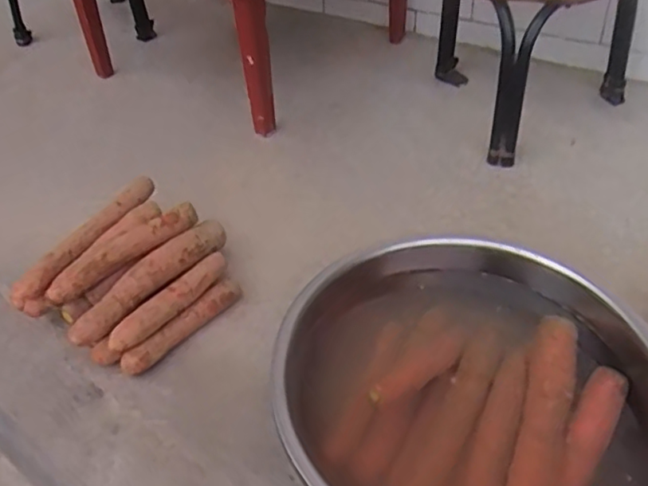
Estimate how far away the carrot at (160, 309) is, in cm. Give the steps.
Edges: (109, 349), (224, 258)
Actual span ~ 19.2 cm
Span in pixels = sqrt((224 - 109)**2 + (349 - 258)**2) = 147 px
Focal length ~ 610 px
Depth = focal length * actual span / span in pixels = 610 * 19.2 / 147 = 79.7 cm
